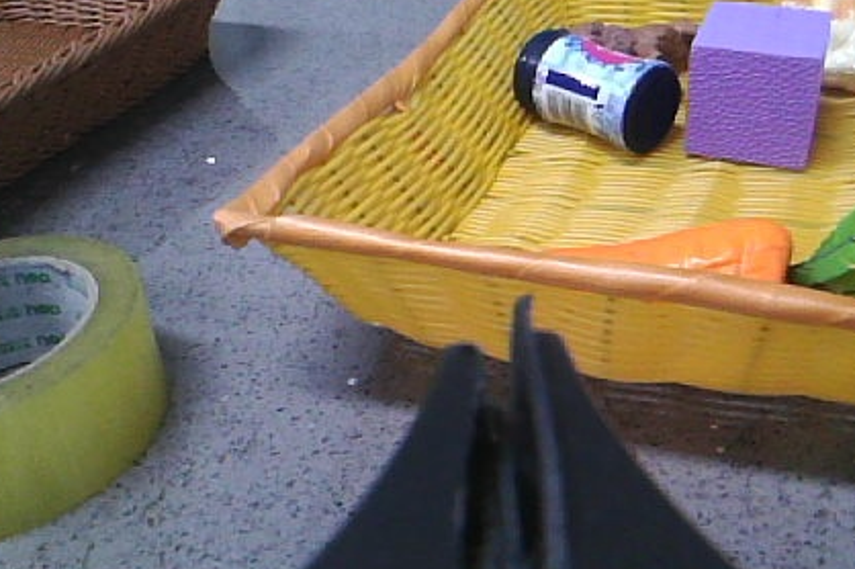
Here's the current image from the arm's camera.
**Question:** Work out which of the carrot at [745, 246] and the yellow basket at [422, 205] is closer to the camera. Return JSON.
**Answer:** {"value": "carrot"}

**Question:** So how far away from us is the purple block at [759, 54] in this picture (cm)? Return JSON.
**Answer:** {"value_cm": 46.4}

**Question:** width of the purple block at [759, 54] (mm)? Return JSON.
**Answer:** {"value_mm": 59}

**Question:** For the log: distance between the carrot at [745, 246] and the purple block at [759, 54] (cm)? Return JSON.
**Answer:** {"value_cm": 13.9}

